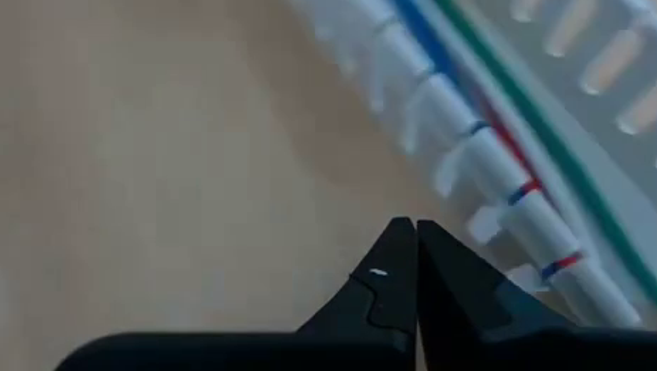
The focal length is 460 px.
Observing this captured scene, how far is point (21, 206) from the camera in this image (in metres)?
0.143

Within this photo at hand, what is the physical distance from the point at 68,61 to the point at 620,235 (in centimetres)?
17.9

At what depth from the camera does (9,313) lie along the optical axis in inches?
5.29

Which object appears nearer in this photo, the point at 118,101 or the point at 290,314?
the point at 290,314

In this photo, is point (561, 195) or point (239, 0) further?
point (239, 0)

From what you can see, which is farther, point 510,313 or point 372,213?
point 372,213

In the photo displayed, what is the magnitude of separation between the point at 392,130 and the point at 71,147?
9.9cm

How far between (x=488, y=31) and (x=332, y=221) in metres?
0.080

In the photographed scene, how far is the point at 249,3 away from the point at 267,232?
3.13 inches

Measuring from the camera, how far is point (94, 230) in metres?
0.139

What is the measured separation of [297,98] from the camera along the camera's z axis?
14.6 cm

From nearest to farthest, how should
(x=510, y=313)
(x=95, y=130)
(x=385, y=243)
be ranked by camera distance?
(x=510, y=313) → (x=385, y=243) → (x=95, y=130)

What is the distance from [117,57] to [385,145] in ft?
0.306

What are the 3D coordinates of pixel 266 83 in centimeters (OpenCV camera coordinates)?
(-2.0, -3.3, 14.8)

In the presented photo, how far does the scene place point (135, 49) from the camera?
15.6 centimetres

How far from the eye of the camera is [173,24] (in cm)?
15.8

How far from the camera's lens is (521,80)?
14.0 cm

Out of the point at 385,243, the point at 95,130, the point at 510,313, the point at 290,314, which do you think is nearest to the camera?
the point at 510,313

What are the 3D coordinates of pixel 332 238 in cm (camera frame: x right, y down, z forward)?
(0.1, 1.5, 13.2)

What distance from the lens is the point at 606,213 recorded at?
12.6cm

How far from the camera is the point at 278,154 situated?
0.463 feet

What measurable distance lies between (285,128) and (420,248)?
0.070 metres

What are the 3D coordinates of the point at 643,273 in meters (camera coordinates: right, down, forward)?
(0.086, 0.024, 0.121)
